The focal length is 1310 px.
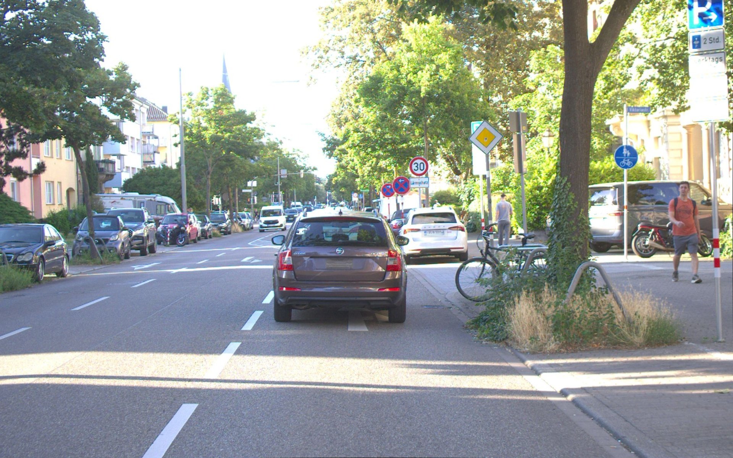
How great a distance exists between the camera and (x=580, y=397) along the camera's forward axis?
1043 cm

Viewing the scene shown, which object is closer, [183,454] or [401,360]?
[183,454]

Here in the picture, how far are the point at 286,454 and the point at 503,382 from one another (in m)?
3.87

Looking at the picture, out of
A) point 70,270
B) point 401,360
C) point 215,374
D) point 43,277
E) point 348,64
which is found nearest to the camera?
point 215,374

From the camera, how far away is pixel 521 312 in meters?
14.4

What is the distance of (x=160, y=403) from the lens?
33.0 feet

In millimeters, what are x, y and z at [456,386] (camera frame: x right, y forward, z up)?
(789, 11150, -1374)

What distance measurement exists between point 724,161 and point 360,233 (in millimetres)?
30955

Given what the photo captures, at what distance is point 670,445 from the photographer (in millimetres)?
8276

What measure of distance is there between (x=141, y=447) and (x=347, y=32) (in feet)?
186

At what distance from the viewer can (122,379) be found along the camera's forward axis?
11413mm

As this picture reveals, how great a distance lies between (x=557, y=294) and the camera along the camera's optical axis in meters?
14.6

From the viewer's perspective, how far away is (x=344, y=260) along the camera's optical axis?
15.9 metres

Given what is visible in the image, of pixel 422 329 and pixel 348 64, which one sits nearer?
pixel 422 329

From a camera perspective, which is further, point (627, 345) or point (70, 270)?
point (70, 270)

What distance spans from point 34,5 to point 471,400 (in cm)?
2099

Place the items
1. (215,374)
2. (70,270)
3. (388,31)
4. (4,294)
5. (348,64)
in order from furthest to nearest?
(348,64), (388,31), (70,270), (4,294), (215,374)

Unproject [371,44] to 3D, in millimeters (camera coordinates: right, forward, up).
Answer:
(355, 60419, 8275)

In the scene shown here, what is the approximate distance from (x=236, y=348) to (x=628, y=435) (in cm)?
610

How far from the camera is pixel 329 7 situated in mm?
64645

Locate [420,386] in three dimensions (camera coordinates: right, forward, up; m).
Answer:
(0.49, 11.32, -1.39)

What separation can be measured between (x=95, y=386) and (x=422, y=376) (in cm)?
288

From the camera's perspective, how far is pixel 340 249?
15.9 metres
